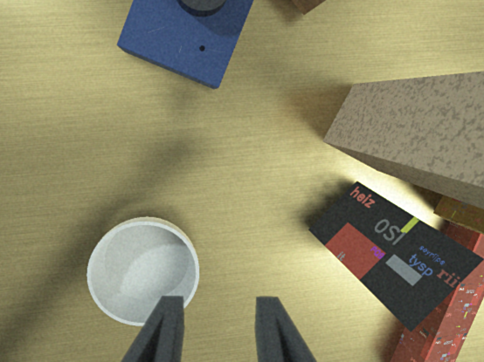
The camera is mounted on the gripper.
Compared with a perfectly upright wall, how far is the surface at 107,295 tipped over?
Approx. 12°

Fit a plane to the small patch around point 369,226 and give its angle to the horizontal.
Approx. 75°

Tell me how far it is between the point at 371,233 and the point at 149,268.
Approx. 17.9 centimetres

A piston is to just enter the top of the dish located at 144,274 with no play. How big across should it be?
Approx. 7.8 centimetres

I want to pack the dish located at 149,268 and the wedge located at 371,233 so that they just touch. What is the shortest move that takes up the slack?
Approx. 10.1 centimetres

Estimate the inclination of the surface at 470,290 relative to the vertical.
Approx. 62°

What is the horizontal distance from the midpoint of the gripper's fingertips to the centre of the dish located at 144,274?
Approx. 8.3 centimetres

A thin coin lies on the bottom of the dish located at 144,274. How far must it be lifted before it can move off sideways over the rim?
Approx. 2.6 centimetres

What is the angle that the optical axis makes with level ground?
Approx. 75°

